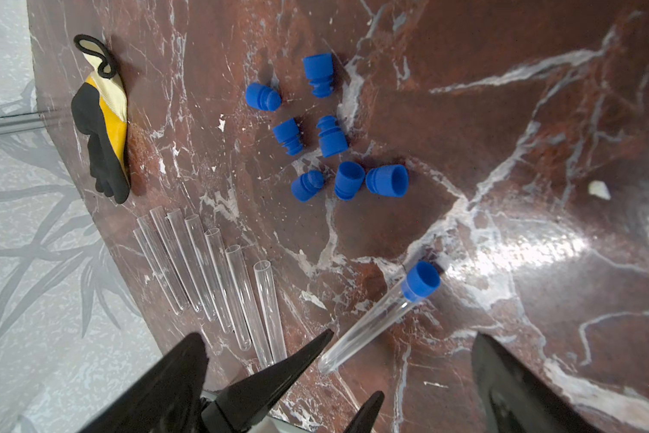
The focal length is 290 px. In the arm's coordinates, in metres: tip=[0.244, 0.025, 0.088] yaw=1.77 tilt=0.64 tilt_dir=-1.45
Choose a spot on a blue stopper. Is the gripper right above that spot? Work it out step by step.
Blue stopper: at (387, 179)
Going straight down, the gripper lands at: (431, 227)
Offset right in the picture ≈ -0.020 m
Offset up in the picture ≈ 0.027 m
Picture right, in the arm's axes = (cos(yaw), sin(yaw)) = (cos(1.77), sin(1.77)) = (-0.198, 0.980)
Picture up, in the arm's axes = (-sin(yaw), cos(yaw)) = (-0.980, -0.198)
Move = offset right × picture right + offset up × picture up = -0.020 × (-0.198, 0.980) + 0.027 × (-0.980, -0.198) = (-0.022, -0.025) m
Goal = tip + move = (0.244, 0.025) + (-0.022, -0.025) = (0.222, 0.000) m
Distance to move = √((-0.022)² + (-0.025)²) = 0.033 m
Lined up (within 0.02 m)? 0.033 ≥ 0.02, so no
